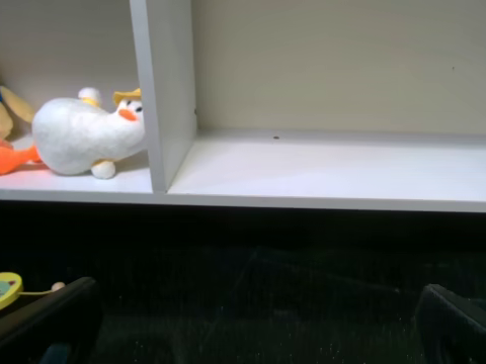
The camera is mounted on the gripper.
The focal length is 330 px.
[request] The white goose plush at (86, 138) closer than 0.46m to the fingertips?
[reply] yes
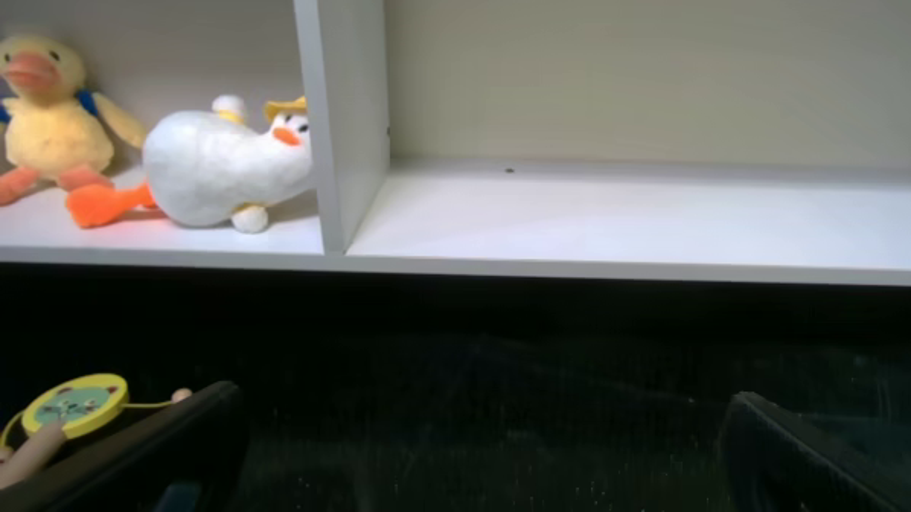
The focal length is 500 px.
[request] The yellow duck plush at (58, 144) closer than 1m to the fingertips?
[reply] yes
